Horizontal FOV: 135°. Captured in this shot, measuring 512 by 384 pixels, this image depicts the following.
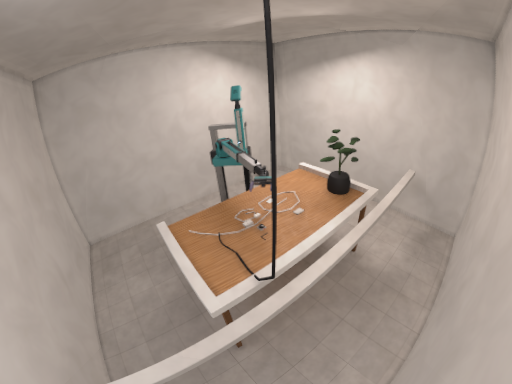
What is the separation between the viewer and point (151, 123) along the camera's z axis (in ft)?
8.92

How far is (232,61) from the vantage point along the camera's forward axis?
3.10 meters

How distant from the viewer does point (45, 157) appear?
69.16 inches

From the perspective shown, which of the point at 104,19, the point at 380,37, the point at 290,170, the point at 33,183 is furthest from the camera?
the point at 290,170

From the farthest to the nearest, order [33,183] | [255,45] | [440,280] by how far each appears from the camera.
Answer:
[255,45] > [440,280] > [33,183]

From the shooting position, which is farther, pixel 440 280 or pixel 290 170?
pixel 290 170

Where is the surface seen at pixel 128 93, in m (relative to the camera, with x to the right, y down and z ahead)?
(-1.712, -1.323, 2.353)

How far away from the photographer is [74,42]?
1121mm

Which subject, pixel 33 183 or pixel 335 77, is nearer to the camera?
pixel 33 183

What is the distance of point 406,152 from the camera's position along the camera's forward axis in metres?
2.39

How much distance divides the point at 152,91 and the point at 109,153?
1.04 metres

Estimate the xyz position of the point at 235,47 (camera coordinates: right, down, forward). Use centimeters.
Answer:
(-33.9, -238.9, 302.4)

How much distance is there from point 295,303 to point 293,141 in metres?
3.08

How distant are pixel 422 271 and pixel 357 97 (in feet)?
8.00

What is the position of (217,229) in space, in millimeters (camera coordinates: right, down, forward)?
(-303, 295, 1668)

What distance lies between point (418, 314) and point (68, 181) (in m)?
4.33

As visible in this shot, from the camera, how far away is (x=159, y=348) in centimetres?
139.3

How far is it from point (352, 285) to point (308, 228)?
893 mm

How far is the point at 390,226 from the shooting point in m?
2.52

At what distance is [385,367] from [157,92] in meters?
3.94

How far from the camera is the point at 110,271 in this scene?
2.18 metres

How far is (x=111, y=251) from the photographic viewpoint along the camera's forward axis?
8.253 feet
